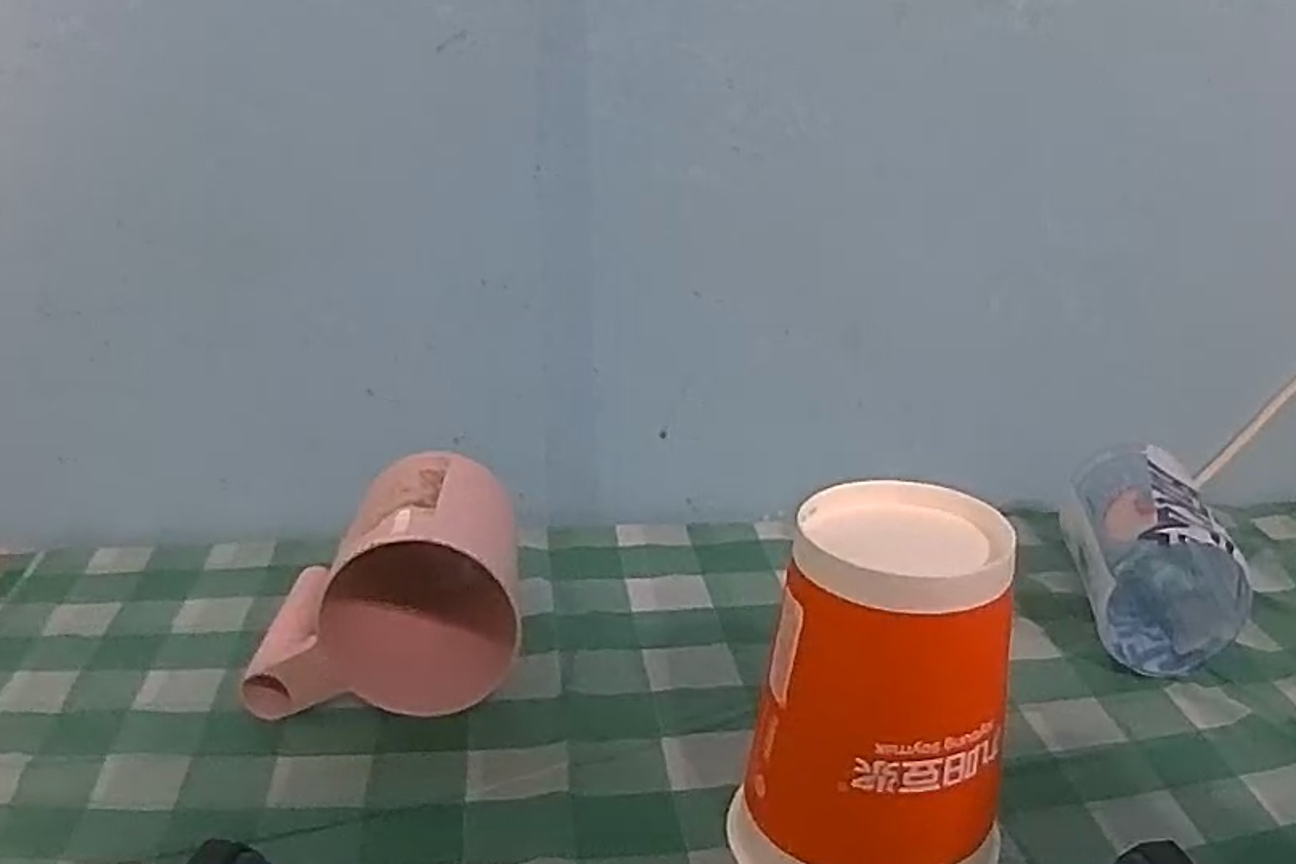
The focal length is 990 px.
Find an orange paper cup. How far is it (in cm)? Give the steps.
Position in the image: (866, 805)
Endpoints: (762, 697), (1004, 711)
Size in pixels = √((1004 - 762)² + (711 - 697)²) = 242 px
Physical size ≈ 6.7 cm
Distance = focal length · physical size / size in pixels = 990 · 6.7 / 242 = 27.4 cm
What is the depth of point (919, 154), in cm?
43.7
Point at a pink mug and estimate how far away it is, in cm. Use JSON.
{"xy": [411, 623], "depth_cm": 36.1}
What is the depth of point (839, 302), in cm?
46.7
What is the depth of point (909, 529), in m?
0.264
